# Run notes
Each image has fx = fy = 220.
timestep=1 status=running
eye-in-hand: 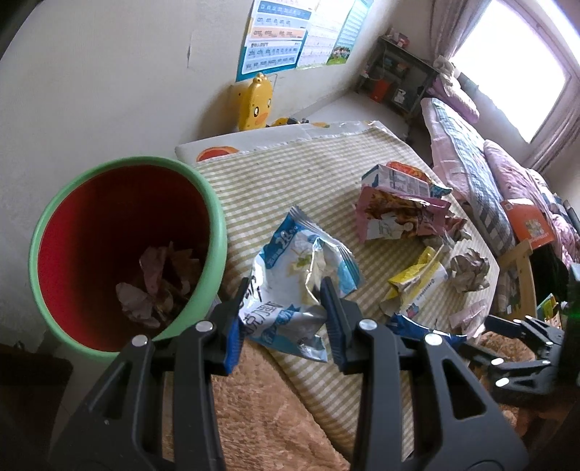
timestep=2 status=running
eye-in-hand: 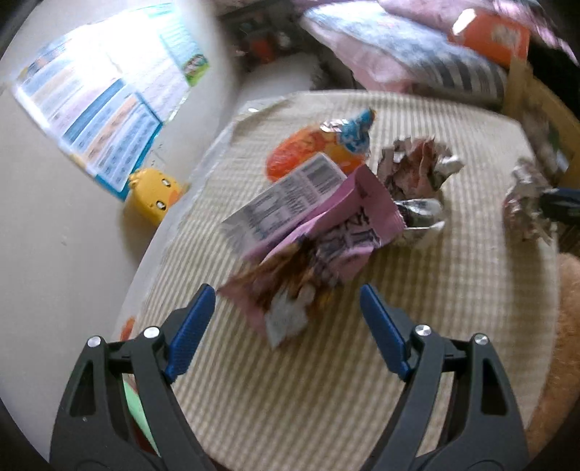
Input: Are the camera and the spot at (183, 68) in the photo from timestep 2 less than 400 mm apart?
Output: no
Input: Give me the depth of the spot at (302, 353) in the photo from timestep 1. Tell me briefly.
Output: Roughly 101 mm.
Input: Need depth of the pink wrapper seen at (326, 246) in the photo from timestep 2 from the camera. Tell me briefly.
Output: Close to 147 mm.
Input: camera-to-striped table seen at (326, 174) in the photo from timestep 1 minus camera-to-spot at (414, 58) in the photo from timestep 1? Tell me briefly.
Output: About -1189 mm.
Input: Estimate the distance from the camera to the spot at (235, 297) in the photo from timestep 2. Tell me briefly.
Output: That's 167 mm.
